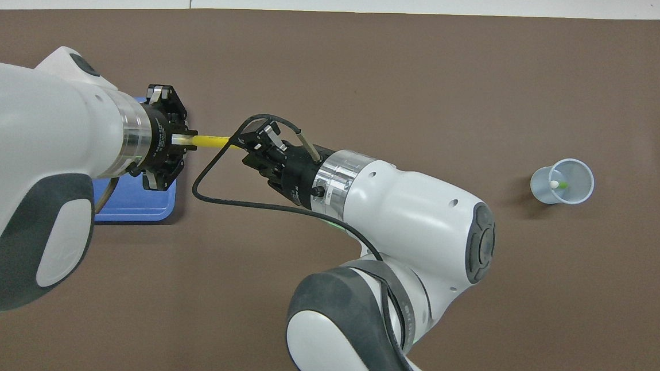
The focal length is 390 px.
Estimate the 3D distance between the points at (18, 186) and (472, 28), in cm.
90.3
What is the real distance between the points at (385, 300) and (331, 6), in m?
0.780
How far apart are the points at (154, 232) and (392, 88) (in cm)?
61.7
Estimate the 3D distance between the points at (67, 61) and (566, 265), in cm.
93.3
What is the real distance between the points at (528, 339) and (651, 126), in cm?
55.6
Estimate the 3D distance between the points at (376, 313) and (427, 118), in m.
0.639
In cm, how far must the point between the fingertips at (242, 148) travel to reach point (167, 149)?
12.5
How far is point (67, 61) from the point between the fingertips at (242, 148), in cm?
23.1
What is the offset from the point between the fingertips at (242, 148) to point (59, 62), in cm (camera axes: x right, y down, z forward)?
-11.9, -7.3, -18.8
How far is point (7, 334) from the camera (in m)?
0.818
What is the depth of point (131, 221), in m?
0.847
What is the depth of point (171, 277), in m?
0.833
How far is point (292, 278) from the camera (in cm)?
84.8
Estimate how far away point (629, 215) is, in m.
0.868
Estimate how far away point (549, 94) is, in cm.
90.7
